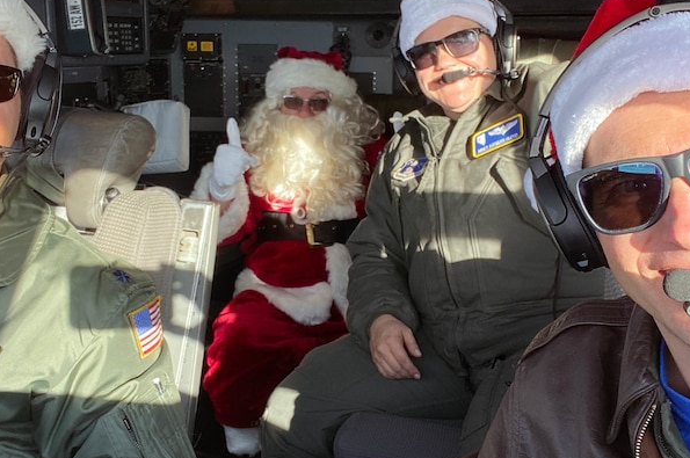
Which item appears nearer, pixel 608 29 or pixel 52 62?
pixel 608 29

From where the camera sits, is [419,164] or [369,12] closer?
[419,164]

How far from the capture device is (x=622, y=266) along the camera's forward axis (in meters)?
0.99

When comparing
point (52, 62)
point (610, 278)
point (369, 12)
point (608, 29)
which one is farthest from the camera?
point (369, 12)

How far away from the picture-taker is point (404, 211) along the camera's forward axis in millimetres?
2473

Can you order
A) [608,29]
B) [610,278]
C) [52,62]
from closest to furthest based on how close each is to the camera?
[608,29]
[52,62]
[610,278]

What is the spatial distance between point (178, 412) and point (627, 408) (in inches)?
27.4

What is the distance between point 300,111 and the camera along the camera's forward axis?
3.29 metres

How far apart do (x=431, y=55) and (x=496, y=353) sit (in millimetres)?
833

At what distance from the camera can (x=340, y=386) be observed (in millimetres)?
2255

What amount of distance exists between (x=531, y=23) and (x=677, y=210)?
110 inches

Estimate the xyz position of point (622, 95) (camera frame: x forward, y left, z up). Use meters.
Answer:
(0.99, -0.31, 0.15)

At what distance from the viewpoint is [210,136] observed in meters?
3.94

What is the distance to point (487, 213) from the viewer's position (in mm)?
2250

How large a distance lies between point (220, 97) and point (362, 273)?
1.69 metres

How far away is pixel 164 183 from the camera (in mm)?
3596

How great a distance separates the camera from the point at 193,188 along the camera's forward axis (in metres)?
3.62

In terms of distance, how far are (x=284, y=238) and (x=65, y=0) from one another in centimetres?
113

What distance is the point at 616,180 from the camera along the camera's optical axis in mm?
953

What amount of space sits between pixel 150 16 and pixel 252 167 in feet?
2.96

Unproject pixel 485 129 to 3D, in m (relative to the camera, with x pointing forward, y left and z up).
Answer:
(2.33, -0.37, 0.26)

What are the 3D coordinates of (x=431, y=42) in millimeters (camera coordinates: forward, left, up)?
(2417, -238, 510)
